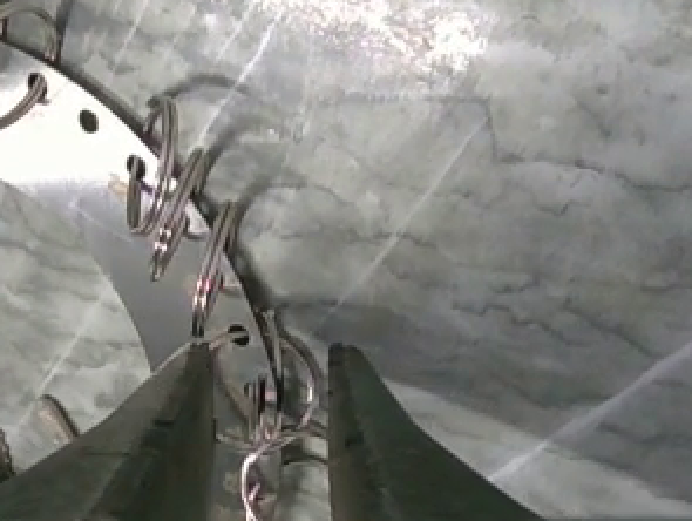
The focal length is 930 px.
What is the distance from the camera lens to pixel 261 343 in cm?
16.1

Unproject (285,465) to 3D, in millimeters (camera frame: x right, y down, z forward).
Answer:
(-12, 39, 177)

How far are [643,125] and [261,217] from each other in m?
0.06

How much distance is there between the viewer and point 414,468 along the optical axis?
0.09 meters

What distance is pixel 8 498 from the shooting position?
8.5cm

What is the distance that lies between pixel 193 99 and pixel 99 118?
19 millimetres

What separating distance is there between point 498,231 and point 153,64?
61mm

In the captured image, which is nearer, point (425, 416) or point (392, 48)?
point (392, 48)

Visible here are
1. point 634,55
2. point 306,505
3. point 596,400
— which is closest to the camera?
point 634,55

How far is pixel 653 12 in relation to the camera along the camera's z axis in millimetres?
113

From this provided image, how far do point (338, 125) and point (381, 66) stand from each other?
12 millimetres

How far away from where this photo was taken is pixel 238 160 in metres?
0.15

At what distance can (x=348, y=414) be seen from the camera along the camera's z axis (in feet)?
0.37

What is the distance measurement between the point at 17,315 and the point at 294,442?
6.7 centimetres

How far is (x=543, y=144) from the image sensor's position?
12.6 cm

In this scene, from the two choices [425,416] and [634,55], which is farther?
[425,416]

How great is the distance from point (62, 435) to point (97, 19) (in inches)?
3.86

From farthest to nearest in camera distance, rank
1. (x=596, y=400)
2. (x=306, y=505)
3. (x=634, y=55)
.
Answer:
(x=306, y=505) → (x=596, y=400) → (x=634, y=55)

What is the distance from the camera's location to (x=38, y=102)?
6.26 inches

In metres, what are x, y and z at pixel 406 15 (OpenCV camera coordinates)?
(0.008, -0.033, 0.126)

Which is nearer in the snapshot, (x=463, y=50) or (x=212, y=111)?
(x=463, y=50)

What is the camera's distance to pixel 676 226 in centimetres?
12.4

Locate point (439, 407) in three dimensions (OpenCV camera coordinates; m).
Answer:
(0.015, 0.024, 0.155)
